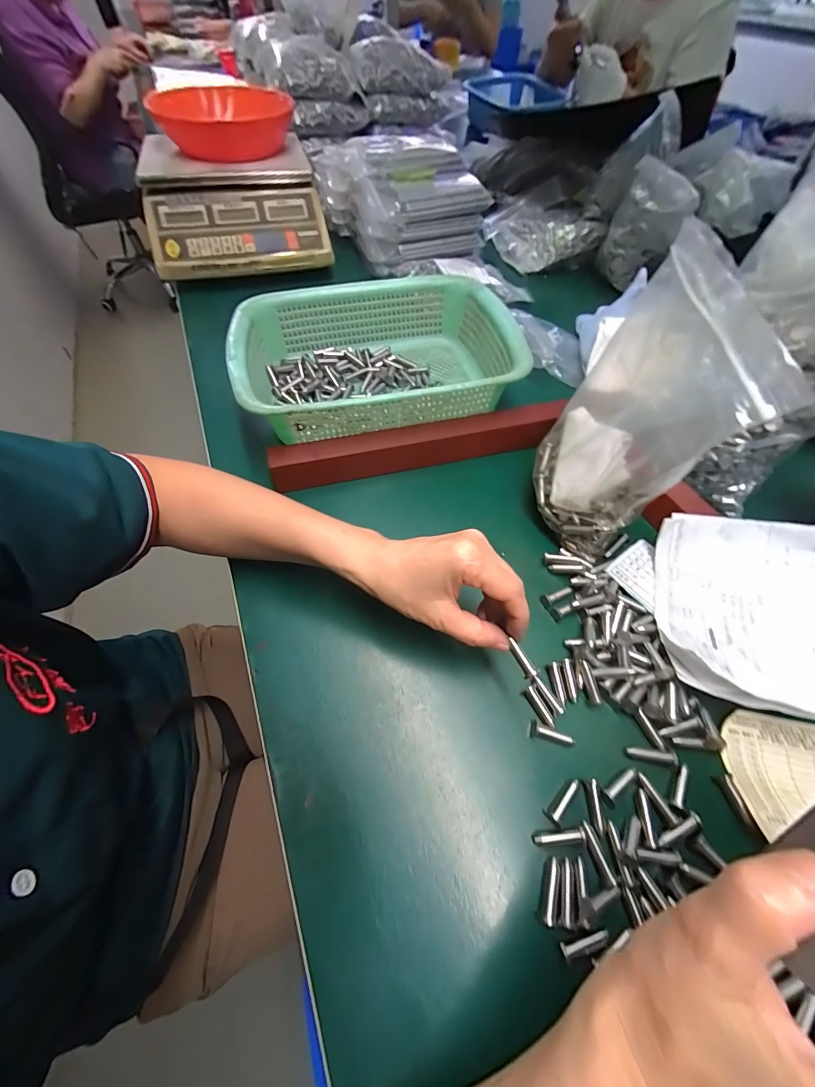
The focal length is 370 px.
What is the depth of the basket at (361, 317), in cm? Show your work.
Endpoints: (229, 378), (522, 331)
Physical span ≈ 34.2 cm
Span in pixels = √((522 − 229)² + (378 − 331)²) = 297 px
Distance = focal length × physical span ÷ span in pixels = 370 × 34.2 ÷ 297 = 42.6 cm
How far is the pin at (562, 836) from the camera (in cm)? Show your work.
Endpoints: (533, 841), (585, 835)
Physical span ≈ 3.3 cm
Span in pixels = √((585 − 533)² + (841 − 835)²) = 52 px
Distance = focal length × physical span ÷ span in pixels = 370 × 3.3 ÷ 52 = 23.5 cm
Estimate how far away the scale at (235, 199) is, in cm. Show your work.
Endpoints: (143, 212), (323, 212)
Physical span ≈ 29.5 cm
Span in pixels = 323 − 143 = 180 px
Distance = focal length × physical span ÷ span in pixels = 370 × 29.5 ÷ 180 = 60.6 cm
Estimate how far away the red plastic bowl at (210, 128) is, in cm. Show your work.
Endpoints: (145, 107), (294, 107)
Physical span ≈ 23.7 cm
Span in pixels = 294 − 145 = 149 px
Distance = focal length × physical span ÷ span in pixels = 370 × 23.7 ÷ 149 = 58.9 cm
